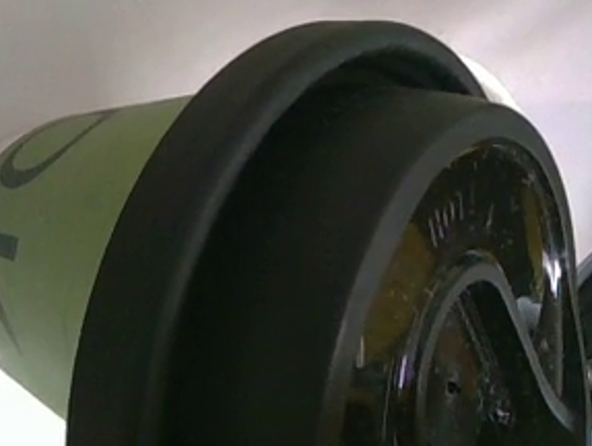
Point (479,9) is at a depth of 32.4 cm.
The photo places point (308,337) at a depth of 7.4 cm.
Along the camera's viewing axis, point (329,341) is 7.3 cm out.
The camera's distance to point (562,401) comes out to 12.6 cm.
Relative to the camera, point (551,224) sits at a depth of 12.0 cm.
Point (368,85) lies at roughly 9.8 cm from the camera.
